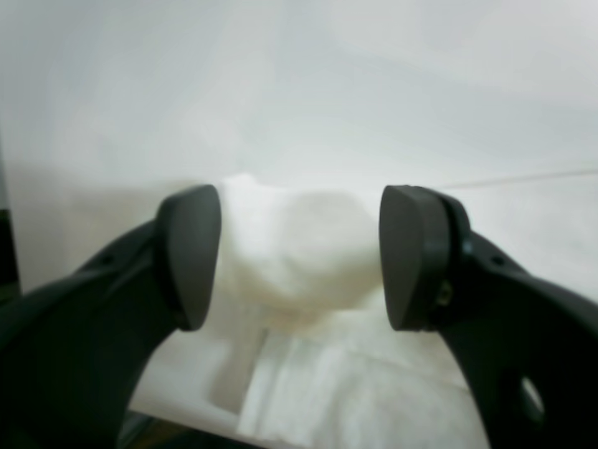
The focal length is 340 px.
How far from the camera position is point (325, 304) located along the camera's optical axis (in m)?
0.17

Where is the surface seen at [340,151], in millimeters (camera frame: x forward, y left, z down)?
(161, -20, -35)

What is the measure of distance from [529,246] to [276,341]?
5.21 inches

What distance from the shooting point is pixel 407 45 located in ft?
0.47

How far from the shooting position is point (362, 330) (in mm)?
167

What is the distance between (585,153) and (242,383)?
8.01 inches

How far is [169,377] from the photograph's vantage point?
23.1 cm

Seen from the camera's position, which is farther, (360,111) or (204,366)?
(204,366)

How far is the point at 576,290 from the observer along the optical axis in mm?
127

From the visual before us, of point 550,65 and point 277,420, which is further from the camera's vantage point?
point 277,420

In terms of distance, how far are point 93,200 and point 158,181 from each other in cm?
6.1

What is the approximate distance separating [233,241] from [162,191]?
0.06 metres

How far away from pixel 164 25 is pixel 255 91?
74mm

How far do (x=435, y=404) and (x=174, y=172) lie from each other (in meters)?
0.19

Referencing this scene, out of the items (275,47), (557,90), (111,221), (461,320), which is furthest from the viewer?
(111,221)

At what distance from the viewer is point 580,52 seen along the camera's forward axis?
11.8cm

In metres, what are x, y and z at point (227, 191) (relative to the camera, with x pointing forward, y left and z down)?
(0.192, 0.040, -0.018)

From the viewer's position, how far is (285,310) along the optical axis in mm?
185

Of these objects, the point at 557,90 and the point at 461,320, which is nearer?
the point at 461,320

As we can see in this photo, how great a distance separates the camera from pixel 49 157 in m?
0.25

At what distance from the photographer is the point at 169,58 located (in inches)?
7.88

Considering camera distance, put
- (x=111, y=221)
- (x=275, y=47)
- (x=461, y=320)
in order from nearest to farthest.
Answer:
(x=461, y=320)
(x=275, y=47)
(x=111, y=221)

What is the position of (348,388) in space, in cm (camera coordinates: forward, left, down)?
(17.3, -2.6, 8.5)
